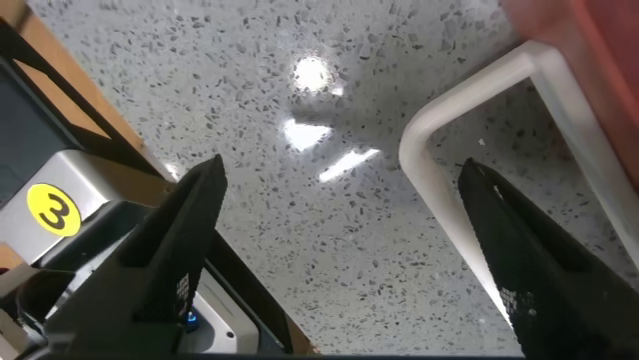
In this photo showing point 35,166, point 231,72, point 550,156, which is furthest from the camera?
point 35,166

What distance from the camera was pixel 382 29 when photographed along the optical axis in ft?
0.429

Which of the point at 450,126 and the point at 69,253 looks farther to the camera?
the point at 69,253

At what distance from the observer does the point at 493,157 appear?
140 mm

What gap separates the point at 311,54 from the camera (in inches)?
5.62

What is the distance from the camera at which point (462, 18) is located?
0.399ft

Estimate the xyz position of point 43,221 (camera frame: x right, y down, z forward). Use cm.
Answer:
(-23.4, 3.2, 27.4)

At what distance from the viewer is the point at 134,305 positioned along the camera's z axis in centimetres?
6.8

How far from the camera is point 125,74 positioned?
173 millimetres

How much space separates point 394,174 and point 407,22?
0.066 m

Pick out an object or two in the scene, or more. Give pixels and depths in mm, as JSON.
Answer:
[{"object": "white handle", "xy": [461, 99], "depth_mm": 103}]

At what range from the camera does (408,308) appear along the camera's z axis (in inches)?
7.46

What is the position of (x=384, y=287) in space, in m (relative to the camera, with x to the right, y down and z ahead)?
(0.039, 0.060, 0.188)

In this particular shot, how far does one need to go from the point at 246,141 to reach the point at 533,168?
0.443 feet

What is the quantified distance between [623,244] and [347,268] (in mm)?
125

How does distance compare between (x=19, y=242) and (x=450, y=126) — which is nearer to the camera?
(x=450, y=126)

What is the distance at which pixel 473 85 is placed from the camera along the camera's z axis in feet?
0.334

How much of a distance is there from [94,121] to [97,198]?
0.227 feet
